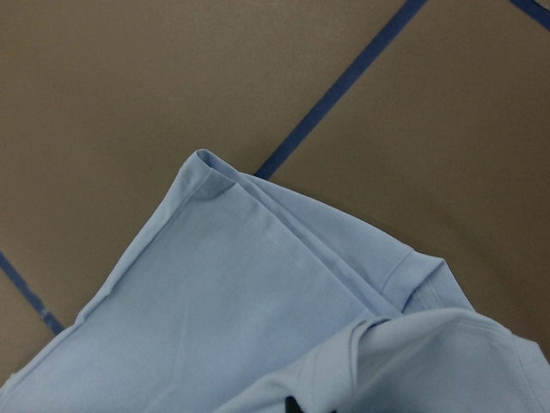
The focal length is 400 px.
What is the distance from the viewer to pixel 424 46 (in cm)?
24.8

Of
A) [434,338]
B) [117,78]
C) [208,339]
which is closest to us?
[434,338]

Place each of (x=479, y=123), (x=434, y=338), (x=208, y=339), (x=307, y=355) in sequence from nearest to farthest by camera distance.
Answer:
(x=307, y=355), (x=434, y=338), (x=479, y=123), (x=208, y=339)

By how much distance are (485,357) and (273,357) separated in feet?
0.421

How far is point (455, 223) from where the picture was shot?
24.3 centimetres

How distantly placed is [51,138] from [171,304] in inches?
6.50

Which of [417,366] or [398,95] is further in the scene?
[398,95]

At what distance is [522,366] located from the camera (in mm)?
207

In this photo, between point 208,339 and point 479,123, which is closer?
point 479,123

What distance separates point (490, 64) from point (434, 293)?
143 millimetres

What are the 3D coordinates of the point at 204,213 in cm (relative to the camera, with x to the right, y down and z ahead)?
(-5.1, 0.6, 27.9)

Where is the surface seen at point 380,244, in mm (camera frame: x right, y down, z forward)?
(65, 25, 250)

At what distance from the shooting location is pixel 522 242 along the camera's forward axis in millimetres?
233

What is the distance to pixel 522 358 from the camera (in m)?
0.207

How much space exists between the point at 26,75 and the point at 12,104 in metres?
0.027

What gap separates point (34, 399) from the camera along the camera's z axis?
31.7cm

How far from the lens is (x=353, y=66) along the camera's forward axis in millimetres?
259

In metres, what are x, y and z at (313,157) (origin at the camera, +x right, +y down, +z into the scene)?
(0.025, -0.032, 0.265)

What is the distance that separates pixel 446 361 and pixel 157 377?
0.198 meters

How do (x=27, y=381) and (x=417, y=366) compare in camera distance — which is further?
(x=27, y=381)

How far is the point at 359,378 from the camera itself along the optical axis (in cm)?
20.7

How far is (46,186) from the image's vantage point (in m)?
0.317

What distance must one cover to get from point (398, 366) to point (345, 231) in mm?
83
